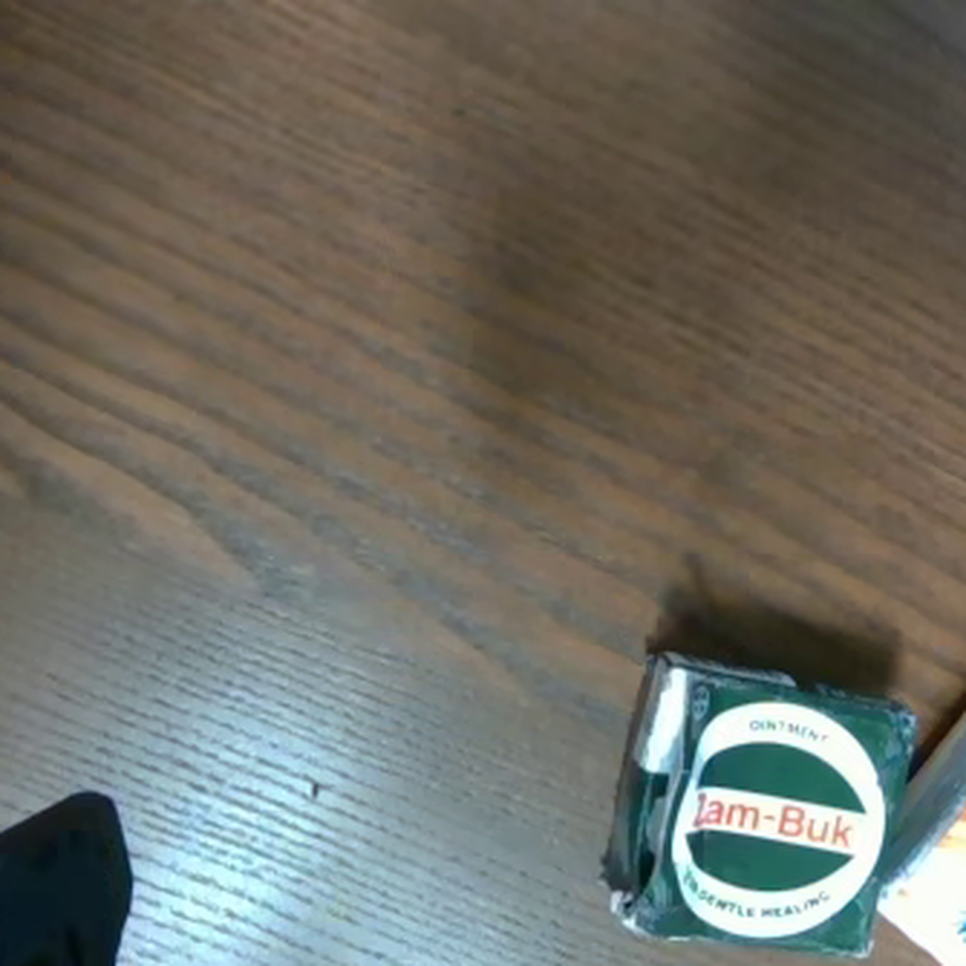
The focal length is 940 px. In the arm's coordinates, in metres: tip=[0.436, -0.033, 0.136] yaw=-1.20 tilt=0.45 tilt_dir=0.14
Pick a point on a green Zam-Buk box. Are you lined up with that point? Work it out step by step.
Green Zam-Buk box: at (759, 791)
Where the gripper would land: (506, 642)
Error right in the image ≈ 0.057 m
Error up in the image ≈ -0.030 m
Image right, in the arm's axes = (cos(yaw), sin(yaw)) = (cos(-1.20), sin(-1.20)) = (0.362, -0.932)
Image up, in the arm's axes = (-sin(yaw), cos(yaw)) = (0.932, 0.362)
Move = error right × image right + error up × image up = 0.057 × (0.362, -0.932) + (-0.030) × (0.932, 0.362) = (-0.007, -0.064) m
Goal = tip + move = (0.436, -0.033) + (-0.007, -0.064) = (0.429, -0.097) m
Length of the move = √((-0.007)² + (-0.064)²) = 0.064 m
Lined up (within 0.02 m)? 0.064 ≥ 0.02, so no
